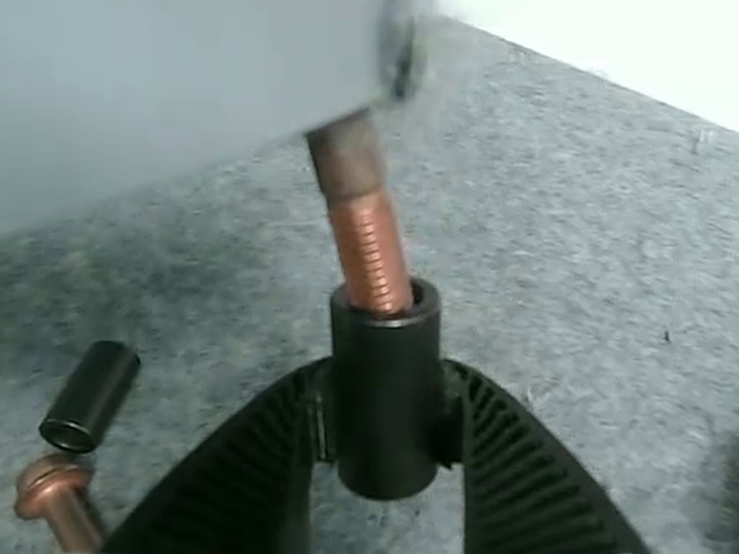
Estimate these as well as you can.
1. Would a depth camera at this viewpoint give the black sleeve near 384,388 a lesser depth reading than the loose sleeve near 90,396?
yes
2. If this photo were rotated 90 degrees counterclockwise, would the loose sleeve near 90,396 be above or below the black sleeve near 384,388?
below
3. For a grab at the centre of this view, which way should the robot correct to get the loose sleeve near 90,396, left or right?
left
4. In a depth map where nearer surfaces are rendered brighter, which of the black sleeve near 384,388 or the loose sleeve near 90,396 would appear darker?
the loose sleeve
